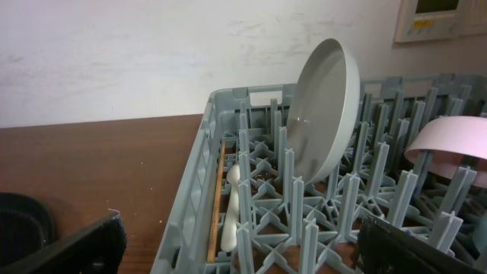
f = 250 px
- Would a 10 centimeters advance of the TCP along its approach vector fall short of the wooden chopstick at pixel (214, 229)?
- yep
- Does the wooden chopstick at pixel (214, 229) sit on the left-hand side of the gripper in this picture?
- yep
